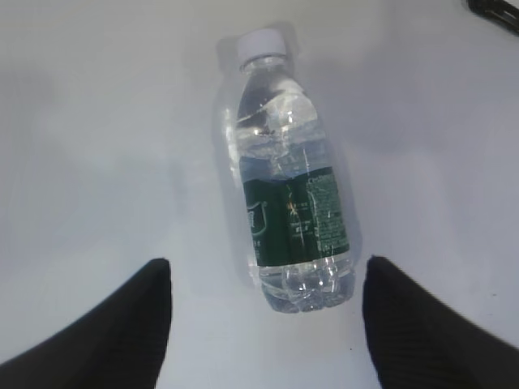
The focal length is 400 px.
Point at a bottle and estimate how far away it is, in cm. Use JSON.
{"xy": [300, 238], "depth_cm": 23.1}
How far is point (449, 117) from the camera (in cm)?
29.1
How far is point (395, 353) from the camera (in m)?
0.10
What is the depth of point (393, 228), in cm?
28.7
